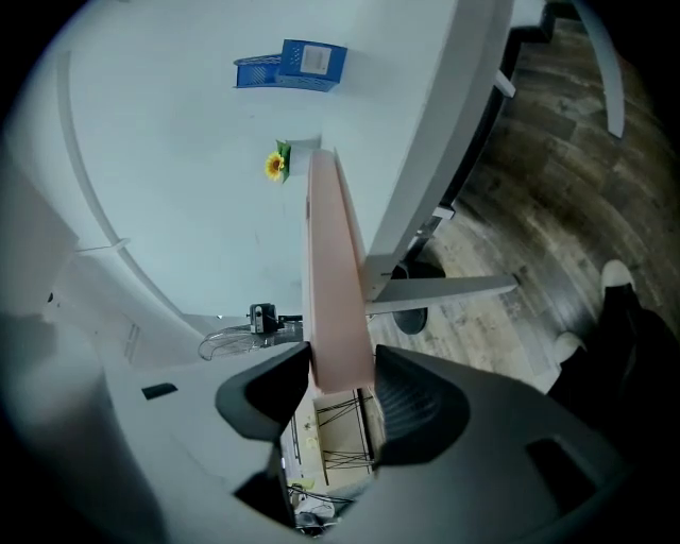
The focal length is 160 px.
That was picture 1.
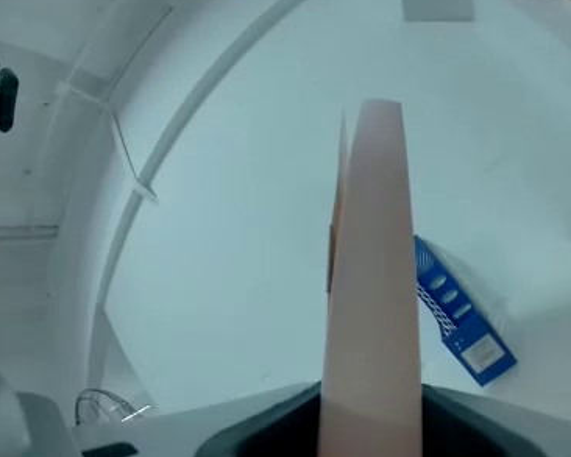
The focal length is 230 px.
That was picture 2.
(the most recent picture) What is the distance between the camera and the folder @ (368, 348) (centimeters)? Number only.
7.8
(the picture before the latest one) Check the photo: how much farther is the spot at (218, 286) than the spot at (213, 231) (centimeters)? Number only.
34.9
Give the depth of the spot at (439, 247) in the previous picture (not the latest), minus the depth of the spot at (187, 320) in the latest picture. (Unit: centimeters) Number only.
-17.5
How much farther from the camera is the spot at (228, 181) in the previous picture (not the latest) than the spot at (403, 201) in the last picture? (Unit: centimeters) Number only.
43.4
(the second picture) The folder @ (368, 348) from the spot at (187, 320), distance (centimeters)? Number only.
112.8
